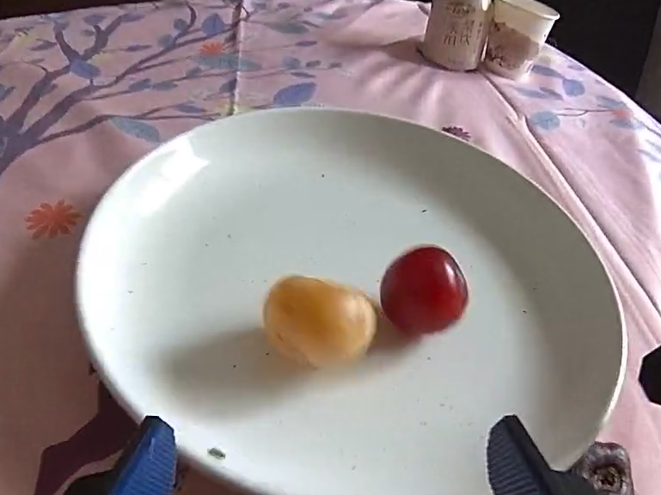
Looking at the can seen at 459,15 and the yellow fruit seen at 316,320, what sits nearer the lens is the yellow fruit.
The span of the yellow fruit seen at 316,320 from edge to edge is 43 mm.
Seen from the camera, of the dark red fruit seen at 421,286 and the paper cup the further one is the paper cup.
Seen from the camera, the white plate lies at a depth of 289 mm.
